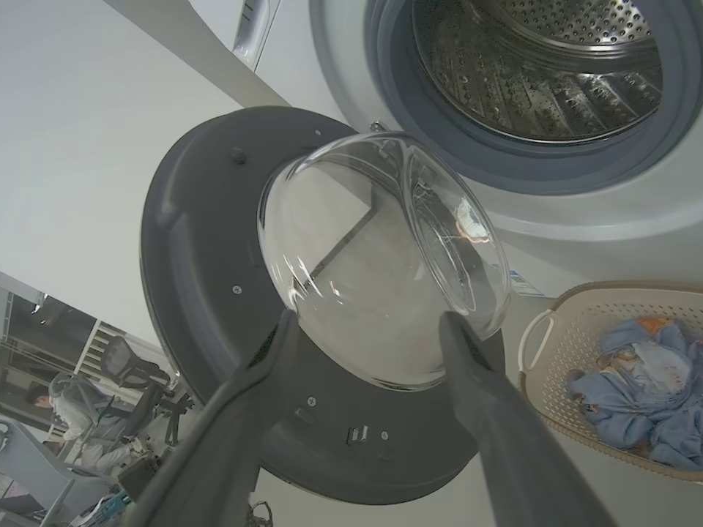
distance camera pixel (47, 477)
37.4 in
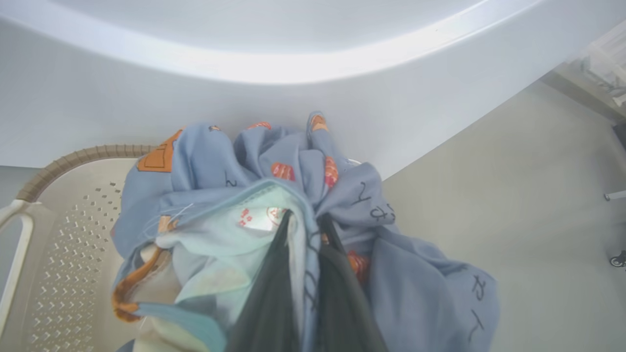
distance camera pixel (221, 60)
6.4 in
